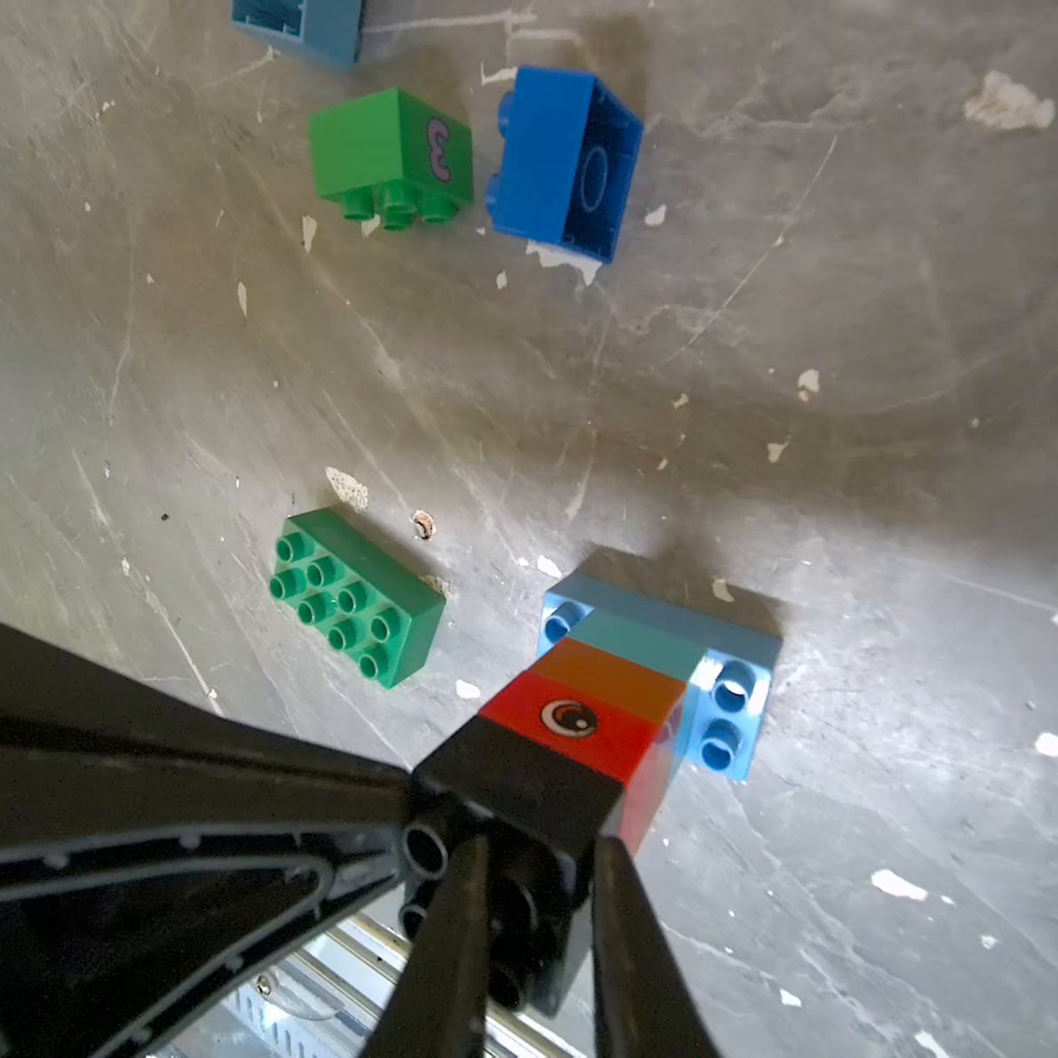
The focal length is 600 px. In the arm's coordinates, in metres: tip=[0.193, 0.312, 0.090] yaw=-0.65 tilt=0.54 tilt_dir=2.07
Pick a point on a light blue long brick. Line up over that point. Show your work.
Light blue long brick: pixel (733, 705)
Where the gripper would land: (533, 872)
Error right in the image ~ 0.018 m
Error up in the image ~ -0.002 m
Image right, in the arm's axes = (cos(yaw), sin(yaw)) = (cos(-0.65), sin(-0.65)) = (0.796, -0.605)
Image up, in the arm's axes = (-sin(yaw), cos(yaw)) = (0.605, 0.796)
Move = error right * image right + error up * image up = 0.018 * (0.796, -0.605) + (-0.002) * (0.605, 0.796) = (0.013, -0.012) m
Goal = tip + move = (0.193, 0.312) + (0.013, -0.012) = (0.206, 0.300) m
Length of the move = sqrt(0.013**2 + (-0.012)**2) = 0.018 m
Already lined up (within 0.02 m)? 0.018 < 0.02, so yes
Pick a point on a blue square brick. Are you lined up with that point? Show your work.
Blue square brick: pixel (567, 159)
Where the gripper would land: (533, 872)
Error right in the image ~ -0.023 m (as if seen from straight overhead; perspective puts the point's pixel right of the landing spot)
Error up in the image ~ 0.112 m
Image right, in the arm's axes = (cos(yaw), sin(yaw)) = (cos(-0.65), sin(-0.65)) = (0.796, -0.605)
Image up, in the arm's axes = (-sin(yaw), cos(yaw)) = (0.605, 0.796)
Move = error right * image right + error up * image up = -0.023 * (0.796, -0.605) + 0.112 * (0.605, 0.796) = (0.049, 0.103) m
Goal = tip + move = (0.193, 0.312) + (0.049, 0.103) = (0.242, 0.415) m
Length of the move = sqrt(0.049**2 + 0.103**2) = 0.114 m
Lined up (within 0.02 m)? 0.114 >= 0.02, so no
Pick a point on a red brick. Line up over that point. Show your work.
Red brick: pixel (571, 726)
Where the gripper would land: (533, 872)
Error right in the image ~ -0.002 m
Error up in the image ~ 0.015 m
Image right, in the arm's axes = (cos(yaw), sin(yaw)) = (cos(-0.65), sin(-0.65)) = (0.796, -0.605)
Image up, in the arm's axes = (-sin(yaw), cos(yaw)) = (0.605, 0.796)
Move = error right * image right + error up * image up = -0.002 * (0.796, -0.605) + 0.015 * (0.605, 0.796) = (0.007, 0.013) m
Goal = tip + move = (0.193, 0.312) + (0.007, 0.013) = (0.200, 0.325) m
Length of the move = sqrt(0.007**2 + 0.013**2) = 0.015 m
Already lined up (within 0.02 m)? 0.015 < 0.02, so yes
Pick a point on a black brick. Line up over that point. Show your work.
Black brick: pixel (524, 788)
Where the gripper would land: (533, 872)
Error right in the image ~ -0.001 m
Error up in the image ~ 0.014 m
Image right, in the arm's axes = (cos(yaw), sin(yaw)) = (cos(-0.65), sin(-0.65)) = (0.796, -0.605)
Image up, in the arm's axes = (-sin(yaw), cos(yaw)) = (0.605, 0.796)
Move = error right * image right + error up * image up = -0.001 * (0.796, -0.605) + 0.014 * (0.605, 0.796) = (0.008, 0.012) m
Goal = tip + move = (0.193, 0.312) + (0.008, 0.012) = (0.201, 0.324) m
Length of the move = sqrt(0.008**2 + 0.012**2) = 0.014 m
Already lined up (within 0.02 m)? 0.014 < 0.02, so yes
